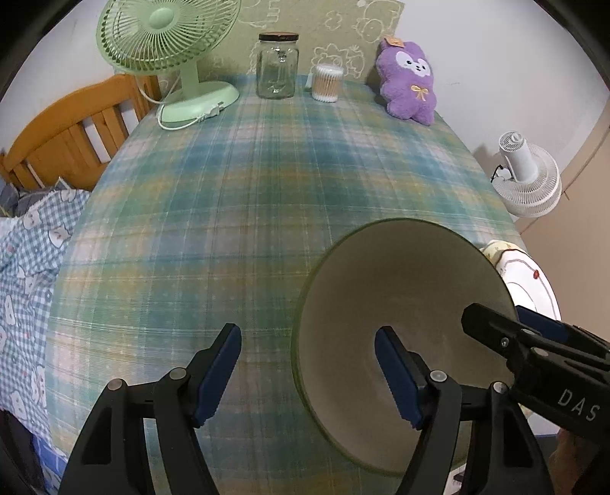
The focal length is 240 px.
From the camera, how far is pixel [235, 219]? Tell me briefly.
Pixel [235, 219] sits about 22.8 cm away.

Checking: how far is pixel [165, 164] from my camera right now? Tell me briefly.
That's 25.9 cm.

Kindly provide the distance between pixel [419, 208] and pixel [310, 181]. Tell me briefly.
14.2 cm

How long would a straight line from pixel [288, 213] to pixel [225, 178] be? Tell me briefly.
approx 9.3 cm

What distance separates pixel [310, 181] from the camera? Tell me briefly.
Somewhere near 26.4 cm.

